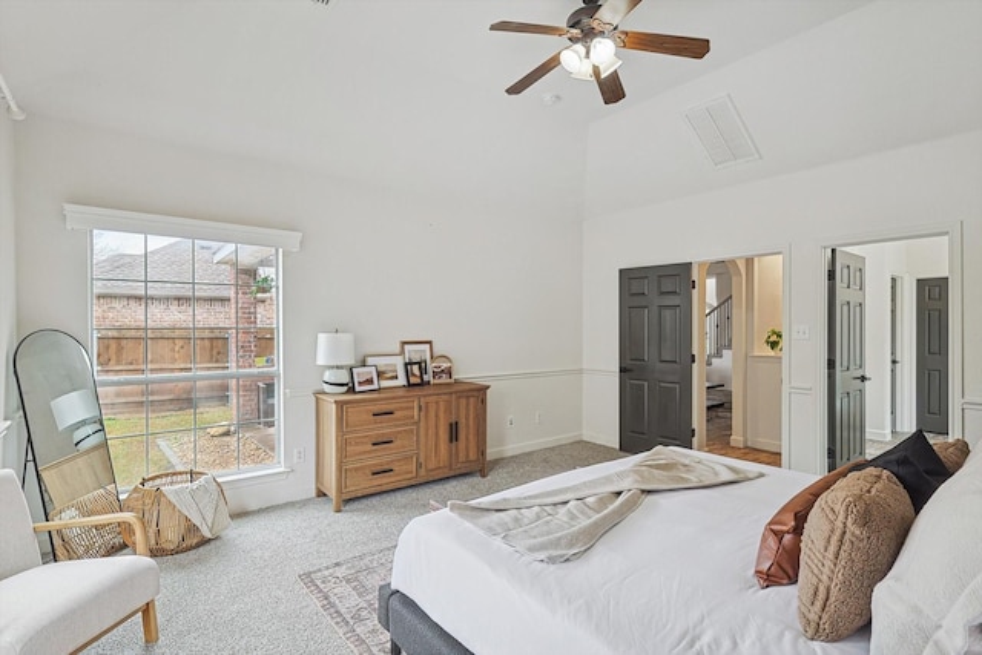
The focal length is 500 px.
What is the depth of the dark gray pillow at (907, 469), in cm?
165.3
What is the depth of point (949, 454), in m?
1.911
